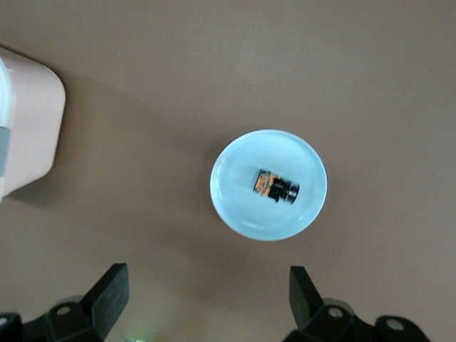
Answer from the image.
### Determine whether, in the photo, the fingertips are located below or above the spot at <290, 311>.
The fingertips appear above the spot at <290, 311> in the photo.

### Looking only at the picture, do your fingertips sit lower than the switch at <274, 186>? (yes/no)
Yes.

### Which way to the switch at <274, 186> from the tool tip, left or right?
From what I can see, right.

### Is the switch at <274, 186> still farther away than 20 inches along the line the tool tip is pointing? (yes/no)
no

